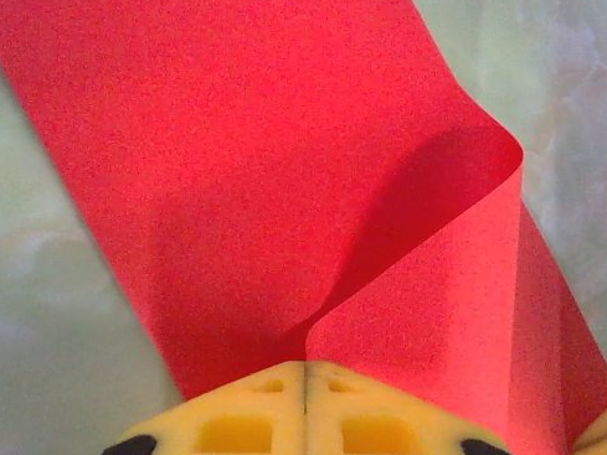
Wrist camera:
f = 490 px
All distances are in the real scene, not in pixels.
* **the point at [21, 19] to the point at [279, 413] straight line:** 8.3 centimetres
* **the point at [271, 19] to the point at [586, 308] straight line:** 11.4 centimetres
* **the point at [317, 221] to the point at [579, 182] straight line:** 8.8 centimetres
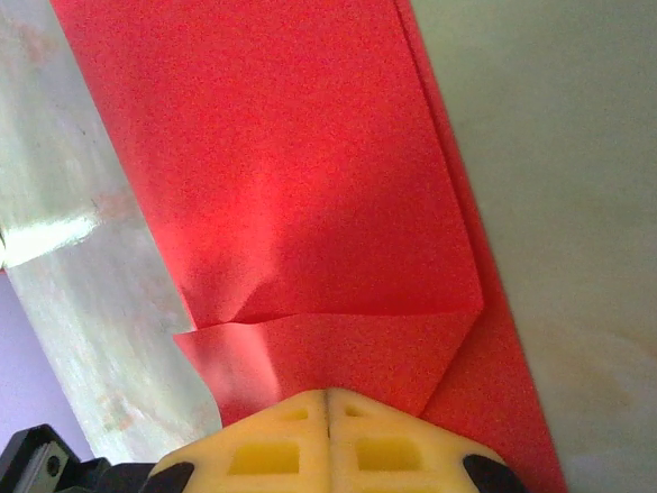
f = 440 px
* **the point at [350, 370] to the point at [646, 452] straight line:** 4.7 centimetres
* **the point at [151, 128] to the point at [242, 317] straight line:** 5.3 centimetres
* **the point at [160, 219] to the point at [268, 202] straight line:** 5.5 centimetres
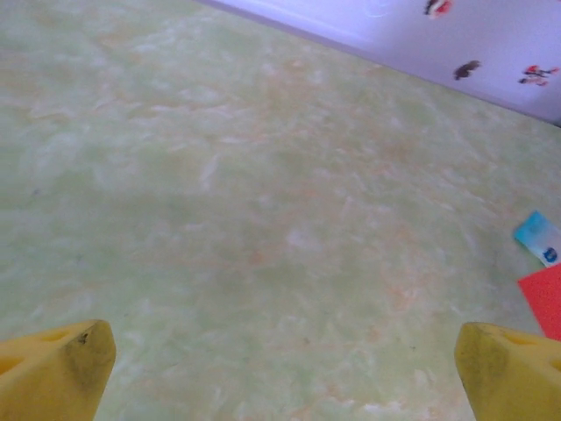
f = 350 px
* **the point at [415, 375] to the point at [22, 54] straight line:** 44.4 centimetres
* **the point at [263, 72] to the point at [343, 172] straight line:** 15.4 centimetres
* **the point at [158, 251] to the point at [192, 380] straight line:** 9.6 centimetres
